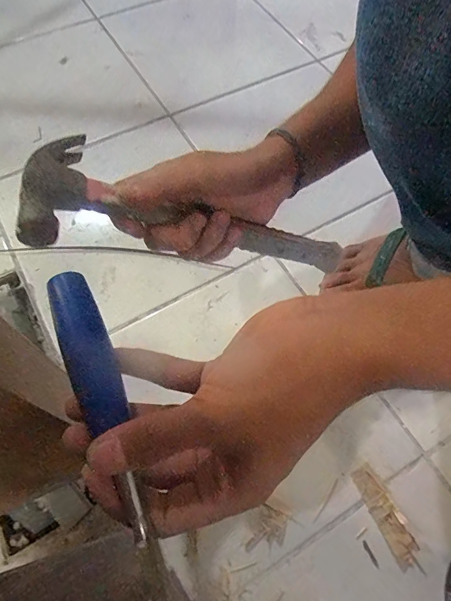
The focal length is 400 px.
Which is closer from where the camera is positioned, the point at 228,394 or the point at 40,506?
the point at 228,394

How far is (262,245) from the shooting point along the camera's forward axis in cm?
34.5

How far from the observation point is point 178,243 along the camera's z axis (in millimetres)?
313

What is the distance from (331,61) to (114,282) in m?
0.544

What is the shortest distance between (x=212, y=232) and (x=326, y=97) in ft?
0.546

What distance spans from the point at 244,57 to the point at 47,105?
34.5 cm

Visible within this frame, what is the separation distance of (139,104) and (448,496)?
2.239 feet

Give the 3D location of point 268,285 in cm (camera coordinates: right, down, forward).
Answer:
(5.6, -1.9, 52.2)

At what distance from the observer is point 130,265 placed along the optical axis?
1.734 feet

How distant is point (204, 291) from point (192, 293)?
16 mm

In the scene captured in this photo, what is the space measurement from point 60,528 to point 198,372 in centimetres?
29.4

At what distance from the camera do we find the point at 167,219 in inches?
11.89

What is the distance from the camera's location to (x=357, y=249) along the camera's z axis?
0.514m

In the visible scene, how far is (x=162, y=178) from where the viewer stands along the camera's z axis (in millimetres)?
296

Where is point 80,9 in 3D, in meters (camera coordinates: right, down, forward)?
(-0.268, -0.536, 0.741)

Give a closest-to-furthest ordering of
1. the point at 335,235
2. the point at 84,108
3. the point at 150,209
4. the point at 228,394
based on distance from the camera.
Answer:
1. the point at 228,394
2. the point at 150,209
3. the point at 335,235
4. the point at 84,108

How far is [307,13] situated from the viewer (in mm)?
755

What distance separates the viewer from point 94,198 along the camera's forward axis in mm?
280

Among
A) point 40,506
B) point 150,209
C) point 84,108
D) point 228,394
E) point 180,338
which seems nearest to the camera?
point 228,394

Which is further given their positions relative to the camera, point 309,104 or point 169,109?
point 169,109

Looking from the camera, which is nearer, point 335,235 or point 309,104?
point 309,104

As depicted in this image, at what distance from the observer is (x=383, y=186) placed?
23.53 inches

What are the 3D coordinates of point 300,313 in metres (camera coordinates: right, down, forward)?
(0.035, 0.006, 0.186)
